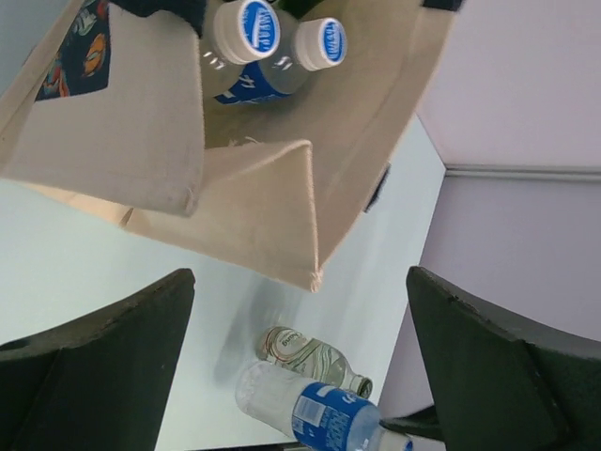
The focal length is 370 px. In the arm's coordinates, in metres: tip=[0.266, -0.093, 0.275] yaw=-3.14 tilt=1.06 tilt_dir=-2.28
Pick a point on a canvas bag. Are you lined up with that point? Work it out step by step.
Canvas bag: pixel (280, 197)
Spot straight below the gripper: (71, 219)
Offset right in the image ≈ 0.024 m
Offset up in the image ≈ 0.027 m
Image right, in the arm's axes = (cos(yaw), sin(yaw)) = (cos(-3.14), sin(-3.14)) = (-1.000, -0.002)
Image up, in the arm's axes = (-sin(yaw), cos(yaw)) = (0.002, -1.000)
Move = offset right × image right + offset up × image up = 0.024 × (-1.000, -0.002) + 0.027 × (0.002, -1.000) = (-0.024, -0.027) m
Goal = tip + move = (0.266, -0.093) + (-0.024, -0.027) = (0.242, -0.120) m
Length of the move = √((-0.024)² + (-0.027)²) = 0.036 m
Lined up (within 0.02 m)? 0.036 ≥ 0.02, so no
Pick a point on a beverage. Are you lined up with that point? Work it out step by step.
Beverage: pixel (283, 347)
Spot straight below the gripper: (71, 219)
Offset right in the image ≈ 0.222 m
Offset up in the image ≈ -0.192 m
Image right, in the arm's axes = (cos(yaw), sin(yaw)) = (cos(-3.14), sin(-3.14)) = (-1.000, -0.002)
Image up, in the arm's axes = (-sin(yaw), cos(yaw)) = (0.002, -1.000)
Move = offset right × image right + offset up × image up = 0.222 × (-1.000, -0.002) + (-0.192) × (0.002, -1.000) = (-0.222, 0.192) m
Goal = tip + move = (0.266, -0.093) + (-0.222, 0.192) = (0.044, 0.099) m
Length of the move = √((-0.222)² + 0.192²) = 0.294 m
Lined up (within 0.02 m)? 0.294 ≥ 0.02, so no
